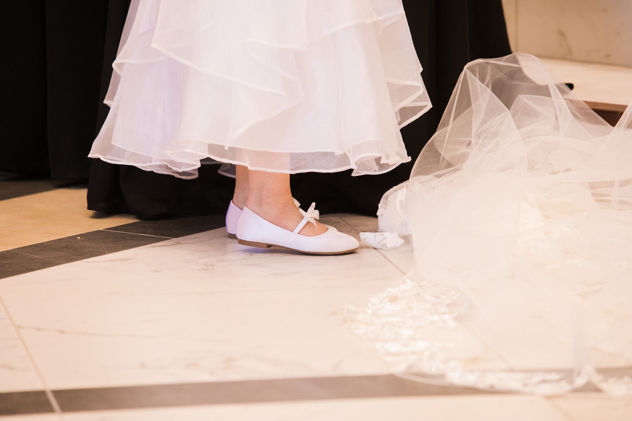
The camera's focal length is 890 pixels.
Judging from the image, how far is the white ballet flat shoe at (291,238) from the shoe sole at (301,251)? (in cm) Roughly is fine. approximately 3cm
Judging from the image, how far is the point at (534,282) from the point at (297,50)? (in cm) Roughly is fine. approximately 50cm
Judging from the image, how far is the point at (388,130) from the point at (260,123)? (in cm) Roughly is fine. approximately 21cm
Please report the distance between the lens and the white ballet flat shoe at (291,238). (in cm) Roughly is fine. approximately 145cm
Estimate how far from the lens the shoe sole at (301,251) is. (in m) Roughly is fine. approximately 1.46m
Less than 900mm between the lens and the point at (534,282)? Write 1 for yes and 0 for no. 0
